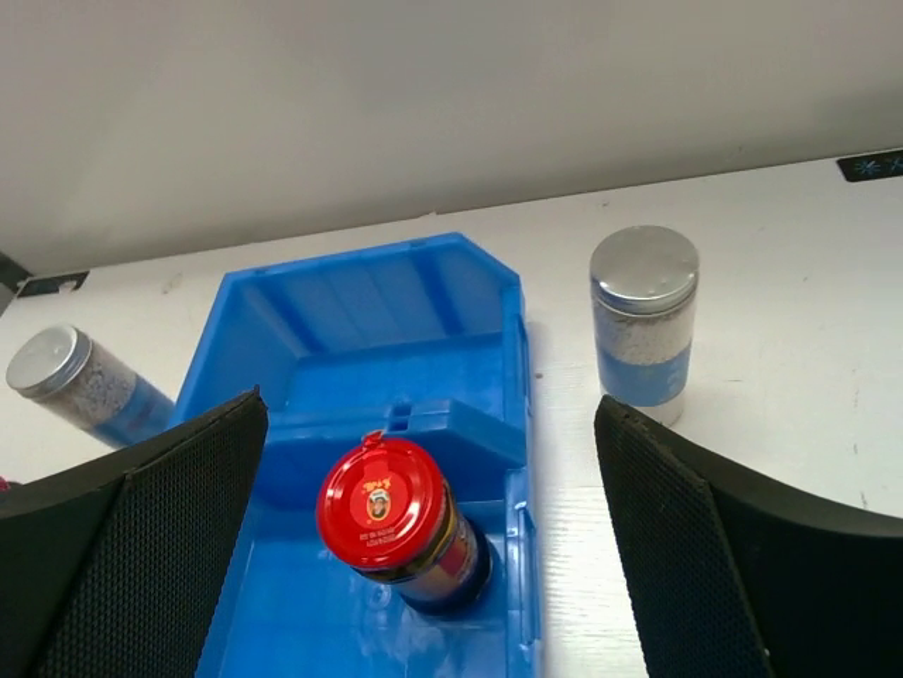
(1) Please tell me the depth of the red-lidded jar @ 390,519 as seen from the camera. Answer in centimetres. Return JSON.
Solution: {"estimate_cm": 26.2}
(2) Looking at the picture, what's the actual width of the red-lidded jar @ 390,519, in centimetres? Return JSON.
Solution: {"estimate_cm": 5.6}
